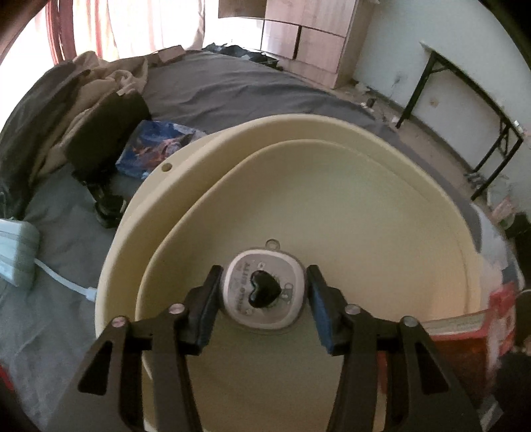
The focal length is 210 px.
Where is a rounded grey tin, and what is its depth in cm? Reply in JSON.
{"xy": [264, 292], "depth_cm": 8.9}
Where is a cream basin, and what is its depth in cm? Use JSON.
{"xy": [186, 186], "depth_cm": 11.4}
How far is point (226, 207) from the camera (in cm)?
12.4
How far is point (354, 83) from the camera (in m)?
1.38
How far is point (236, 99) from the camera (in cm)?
20.6
